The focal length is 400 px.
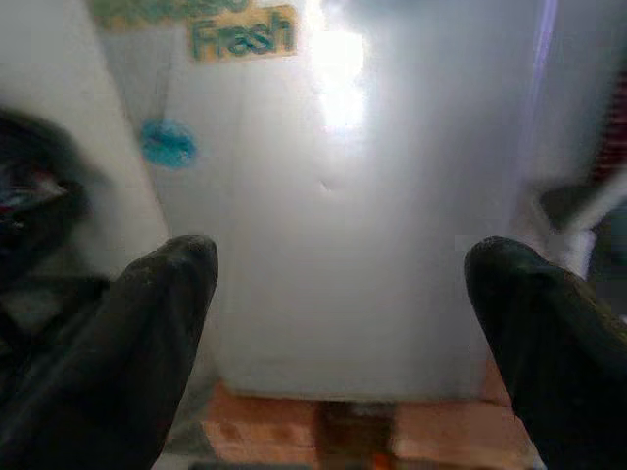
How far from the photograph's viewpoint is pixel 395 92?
1.410 ft

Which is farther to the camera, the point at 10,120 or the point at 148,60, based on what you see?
the point at 10,120

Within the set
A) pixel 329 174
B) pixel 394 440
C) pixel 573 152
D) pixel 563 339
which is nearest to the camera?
pixel 563 339

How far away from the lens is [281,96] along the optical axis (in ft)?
1.439

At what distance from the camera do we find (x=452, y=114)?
440mm

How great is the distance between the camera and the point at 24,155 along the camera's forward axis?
0.919m

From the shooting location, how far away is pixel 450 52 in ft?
1.326

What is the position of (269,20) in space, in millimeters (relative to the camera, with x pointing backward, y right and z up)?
(-395, -47, 214)

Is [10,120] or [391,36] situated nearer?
[391,36]

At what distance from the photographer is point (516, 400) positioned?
7.9 centimetres

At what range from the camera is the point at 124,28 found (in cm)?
41.2

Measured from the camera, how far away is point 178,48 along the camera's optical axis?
0.418 meters

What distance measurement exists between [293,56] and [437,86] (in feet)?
0.511

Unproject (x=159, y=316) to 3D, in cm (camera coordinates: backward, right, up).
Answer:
(-6.7, -2.6, -1.4)

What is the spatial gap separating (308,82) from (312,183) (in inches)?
4.79

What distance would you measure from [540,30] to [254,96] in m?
0.297

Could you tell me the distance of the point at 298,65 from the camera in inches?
16.49

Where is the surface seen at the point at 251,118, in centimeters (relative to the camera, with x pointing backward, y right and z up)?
(-45.6, -7.6, 13.2)

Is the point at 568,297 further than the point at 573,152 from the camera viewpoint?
No

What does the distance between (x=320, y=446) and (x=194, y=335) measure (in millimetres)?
903

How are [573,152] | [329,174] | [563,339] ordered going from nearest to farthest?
1. [563,339]
2. [329,174]
3. [573,152]

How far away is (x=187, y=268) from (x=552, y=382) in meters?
0.070

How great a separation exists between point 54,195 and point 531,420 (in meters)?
1.101
